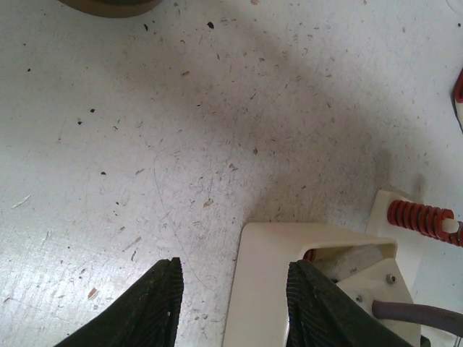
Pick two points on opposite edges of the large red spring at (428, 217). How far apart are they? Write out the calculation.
True size ~ 2.9 cm
Edges: (423, 234), (432, 206)
Apparent size = sqrt((432 - 423)**2 + (234 - 206)**2) = 29 px
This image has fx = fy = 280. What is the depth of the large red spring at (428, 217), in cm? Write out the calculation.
Distance = focal length * true size / apparent size = 280 * 2.9 / 29 = 28.0 cm
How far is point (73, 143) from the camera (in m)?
0.16
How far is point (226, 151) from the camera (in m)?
0.21
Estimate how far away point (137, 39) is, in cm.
16.7
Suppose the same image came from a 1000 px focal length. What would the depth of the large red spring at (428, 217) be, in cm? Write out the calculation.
Distance = focal length * true size / apparent size = 1000 * 2.9 / 29 = 100.0 cm
